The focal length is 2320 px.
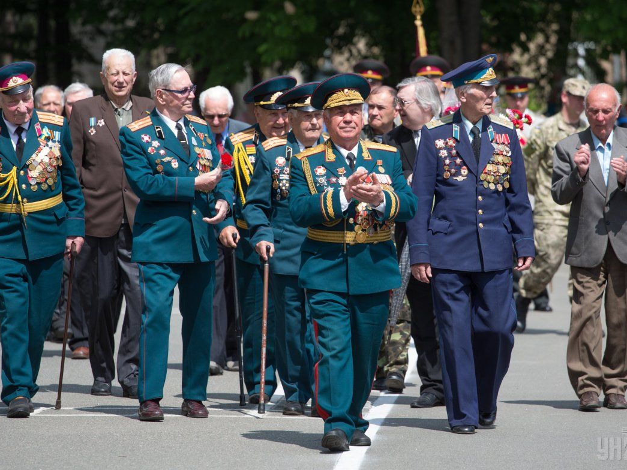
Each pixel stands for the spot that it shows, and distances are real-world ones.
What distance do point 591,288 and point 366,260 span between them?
323 cm

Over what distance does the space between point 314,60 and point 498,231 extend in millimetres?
34459

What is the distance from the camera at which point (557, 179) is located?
15606mm

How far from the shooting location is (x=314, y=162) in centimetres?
1266

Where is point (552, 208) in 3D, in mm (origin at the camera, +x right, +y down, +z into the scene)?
(2253, -246, 21927)

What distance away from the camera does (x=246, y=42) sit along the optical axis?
40966mm

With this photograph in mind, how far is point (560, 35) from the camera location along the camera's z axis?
4861cm

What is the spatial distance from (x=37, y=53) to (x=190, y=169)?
37.3m

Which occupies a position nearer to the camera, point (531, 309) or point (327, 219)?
point (327, 219)

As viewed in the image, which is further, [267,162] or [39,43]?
[39,43]

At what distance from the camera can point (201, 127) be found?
48.3ft

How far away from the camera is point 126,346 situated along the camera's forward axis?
15934 millimetres

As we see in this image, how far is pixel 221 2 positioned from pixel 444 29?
4.00 m

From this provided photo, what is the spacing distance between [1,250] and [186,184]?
130cm

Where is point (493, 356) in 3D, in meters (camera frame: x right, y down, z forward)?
(1.05, 0.72, 13.62)

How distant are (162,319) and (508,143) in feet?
7.62

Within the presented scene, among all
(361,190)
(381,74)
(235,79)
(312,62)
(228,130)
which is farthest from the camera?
(312,62)

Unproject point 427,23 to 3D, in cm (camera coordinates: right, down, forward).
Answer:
(212, -395, 4329)

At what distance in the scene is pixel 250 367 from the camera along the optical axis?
15.7 meters

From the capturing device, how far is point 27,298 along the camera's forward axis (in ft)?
47.2

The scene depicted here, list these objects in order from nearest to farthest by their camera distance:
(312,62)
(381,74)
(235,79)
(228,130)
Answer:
(228,130)
(381,74)
(235,79)
(312,62)

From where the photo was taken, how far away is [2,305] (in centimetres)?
1423
